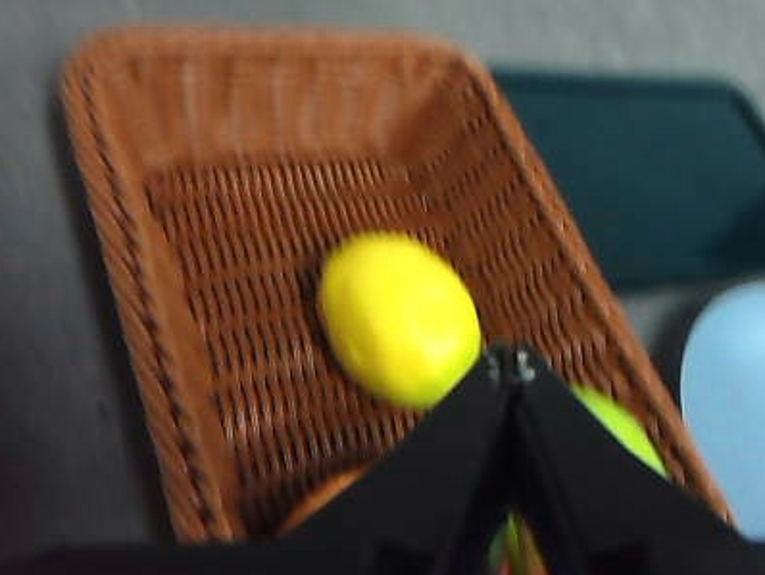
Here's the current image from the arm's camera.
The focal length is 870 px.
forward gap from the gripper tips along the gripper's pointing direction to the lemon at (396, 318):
17.8cm
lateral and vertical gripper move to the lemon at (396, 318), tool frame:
Left: 4.3cm, then down: 8.6cm
